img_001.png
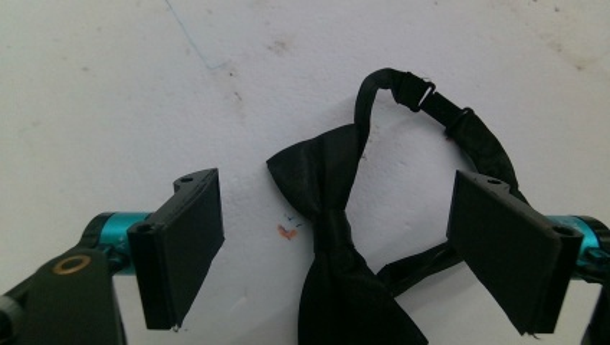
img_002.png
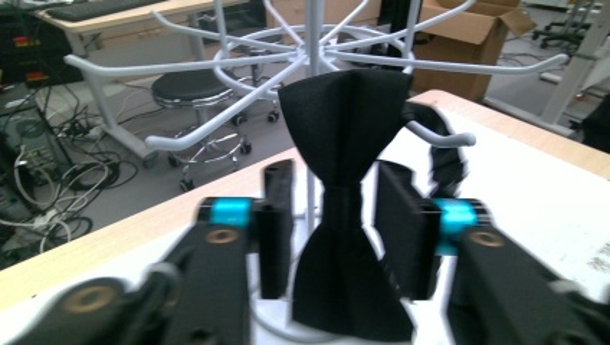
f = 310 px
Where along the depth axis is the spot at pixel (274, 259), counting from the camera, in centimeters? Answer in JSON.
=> {"result_cm": 8.1}
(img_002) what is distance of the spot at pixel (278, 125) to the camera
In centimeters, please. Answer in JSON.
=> {"result_cm": 178.7}
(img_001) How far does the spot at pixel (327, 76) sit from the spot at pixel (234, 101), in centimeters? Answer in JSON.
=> {"result_cm": 5.4}
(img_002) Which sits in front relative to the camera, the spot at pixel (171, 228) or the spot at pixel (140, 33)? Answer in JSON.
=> {"result": "spot at pixel (171, 228)"}
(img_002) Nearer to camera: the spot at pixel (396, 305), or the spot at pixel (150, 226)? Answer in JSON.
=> {"result": "spot at pixel (396, 305)"}
